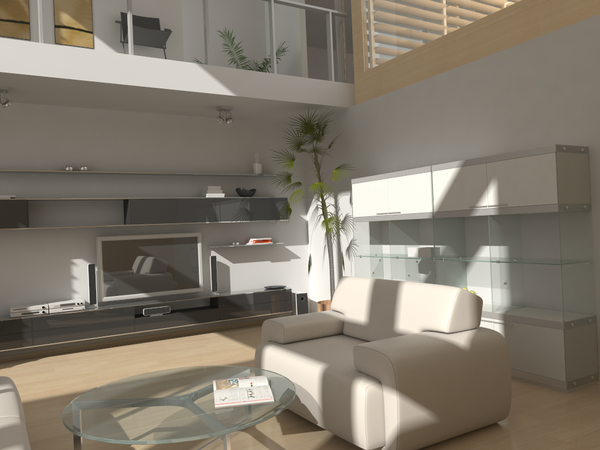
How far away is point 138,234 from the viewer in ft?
20.1

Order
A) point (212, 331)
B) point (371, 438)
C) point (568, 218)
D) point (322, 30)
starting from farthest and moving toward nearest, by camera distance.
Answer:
point (322, 30) > point (212, 331) > point (568, 218) > point (371, 438)

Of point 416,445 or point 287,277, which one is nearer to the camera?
point 416,445

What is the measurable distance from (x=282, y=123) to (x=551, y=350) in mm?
4611

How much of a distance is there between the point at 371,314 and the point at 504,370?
3.08 feet

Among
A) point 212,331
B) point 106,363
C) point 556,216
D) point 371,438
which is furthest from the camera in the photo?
point 212,331

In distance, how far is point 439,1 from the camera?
206 inches

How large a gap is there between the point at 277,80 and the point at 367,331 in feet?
11.1

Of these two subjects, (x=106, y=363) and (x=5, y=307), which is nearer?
(x=106, y=363)

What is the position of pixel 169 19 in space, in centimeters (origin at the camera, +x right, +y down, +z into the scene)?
(-161, -253, 640)

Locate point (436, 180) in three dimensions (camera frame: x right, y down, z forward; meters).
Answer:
(1.22, -0.40, 4.65)

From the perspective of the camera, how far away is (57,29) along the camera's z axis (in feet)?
18.8

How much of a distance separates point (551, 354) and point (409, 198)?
1862mm

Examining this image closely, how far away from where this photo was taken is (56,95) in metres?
5.32

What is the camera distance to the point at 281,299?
22.2 ft

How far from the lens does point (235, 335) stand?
6.18m

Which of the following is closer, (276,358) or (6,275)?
(276,358)

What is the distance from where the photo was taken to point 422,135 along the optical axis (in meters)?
5.34

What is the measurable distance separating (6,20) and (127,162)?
6.18 feet

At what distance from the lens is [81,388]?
428cm

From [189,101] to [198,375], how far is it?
3.53 metres

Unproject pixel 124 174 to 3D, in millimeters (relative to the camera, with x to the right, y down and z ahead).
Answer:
(-2029, -586, 6007)

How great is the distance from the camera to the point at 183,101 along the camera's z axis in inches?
227
